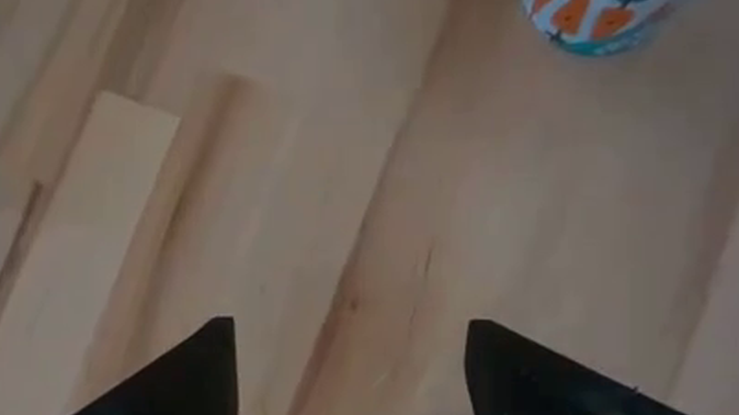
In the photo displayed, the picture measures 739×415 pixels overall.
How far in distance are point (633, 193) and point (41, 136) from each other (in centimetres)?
26.2

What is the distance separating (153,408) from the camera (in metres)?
0.064

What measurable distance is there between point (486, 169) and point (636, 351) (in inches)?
3.77

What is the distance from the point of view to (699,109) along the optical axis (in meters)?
0.264

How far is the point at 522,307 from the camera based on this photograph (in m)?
0.252

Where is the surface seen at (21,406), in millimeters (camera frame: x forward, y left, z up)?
(246, 156, -89)

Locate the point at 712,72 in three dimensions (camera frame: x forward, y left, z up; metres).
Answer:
(0.266, -0.141, 0.056)

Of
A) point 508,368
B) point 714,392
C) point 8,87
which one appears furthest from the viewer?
point 8,87

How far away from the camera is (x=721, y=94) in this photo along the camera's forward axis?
265mm

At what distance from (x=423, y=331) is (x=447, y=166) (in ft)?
0.233

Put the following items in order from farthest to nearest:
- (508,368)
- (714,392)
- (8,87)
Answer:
(8,87) → (714,392) → (508,368)

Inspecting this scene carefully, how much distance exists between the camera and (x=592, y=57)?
26.7 centimetres

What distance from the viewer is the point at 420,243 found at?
256mm

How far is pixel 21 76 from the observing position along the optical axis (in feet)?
0.883

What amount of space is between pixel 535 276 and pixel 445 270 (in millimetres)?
37

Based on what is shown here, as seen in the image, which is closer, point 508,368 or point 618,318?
point 508,368

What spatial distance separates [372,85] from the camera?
0.875 feet

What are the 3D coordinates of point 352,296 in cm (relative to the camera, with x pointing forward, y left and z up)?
(25.3, 0.8, -3.8)

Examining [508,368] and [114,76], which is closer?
[508,368]

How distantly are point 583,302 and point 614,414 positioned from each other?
19.1 cm

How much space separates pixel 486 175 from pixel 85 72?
18.8 centimetres

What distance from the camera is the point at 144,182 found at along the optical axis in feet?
0.856

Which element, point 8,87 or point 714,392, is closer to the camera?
point 714,392
